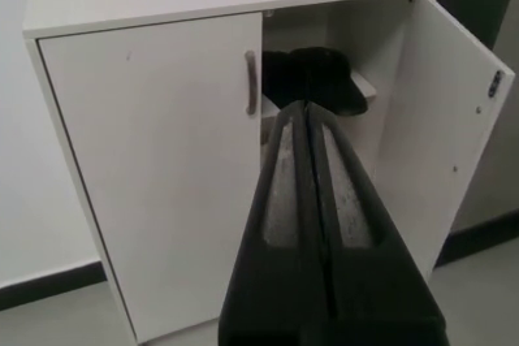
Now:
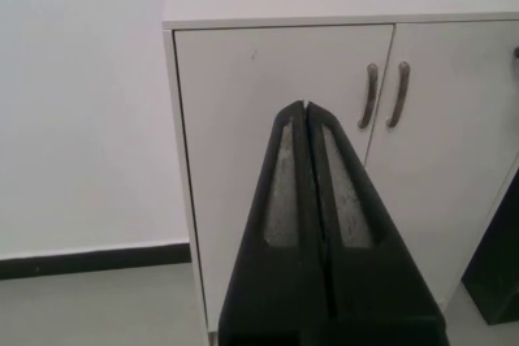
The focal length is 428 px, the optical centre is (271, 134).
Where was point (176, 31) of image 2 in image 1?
[40, 40]
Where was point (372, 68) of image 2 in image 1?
[250, 55]
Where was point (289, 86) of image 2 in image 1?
[170, 83]
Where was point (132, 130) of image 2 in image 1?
[24, 152]
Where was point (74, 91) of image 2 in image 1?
out of view
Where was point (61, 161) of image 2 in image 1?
out of view
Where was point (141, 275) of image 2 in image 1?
[61, 302]
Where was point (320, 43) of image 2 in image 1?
[194, 37]
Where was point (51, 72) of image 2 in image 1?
out of view
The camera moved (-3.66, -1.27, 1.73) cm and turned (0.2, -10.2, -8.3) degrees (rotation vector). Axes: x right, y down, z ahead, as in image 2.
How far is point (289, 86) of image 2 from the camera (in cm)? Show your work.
Match in image 1: (170, 83)
Lens distortion: small
With the camera's turn undone = (170, 83) rotated by (-0.2, 10.2, 8.3) degrees = (256, 77)
Disparity in x = 256 - 289 = -33 px
Pixels from centre = 256 - 271 = -15 px
Depth = (focal length * move right - pixels from centre * move ahead) / disparity = (428 * (-3.66) - (-15) * 1.73) / (-33) = (-1566.48 - (-25.95)) / (-33) = -1540.53 / (-33) = 46.7 cm
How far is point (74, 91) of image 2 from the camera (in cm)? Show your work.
Match in image 1: out of view, so can't triangulate
Depth ≈ 74.0 cm
